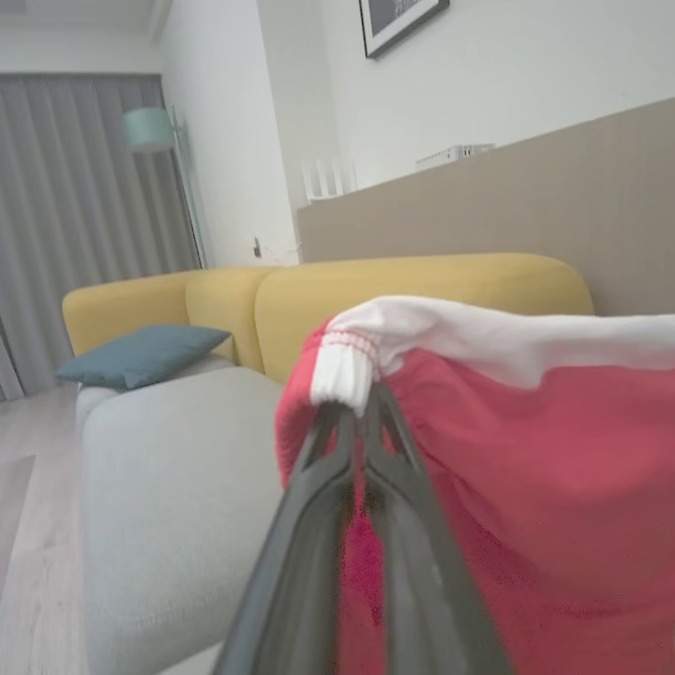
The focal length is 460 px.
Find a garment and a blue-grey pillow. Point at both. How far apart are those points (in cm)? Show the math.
Garment: at (582, 415), depth ≈ 13.2 cm
Blue-grey pillow: at (141, 359), depth ≈ 160.1 cm
Gap across the image ≈ 81.6 cm
Depth gap = 160.1 - 13.2 = 146.9 cm
Total distance = √(gap across the image² + depth gap²) = √(81.6² + 146.9²) = 168.0 cm
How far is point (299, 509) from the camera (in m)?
0.069
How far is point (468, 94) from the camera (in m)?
1.350
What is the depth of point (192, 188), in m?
3.251
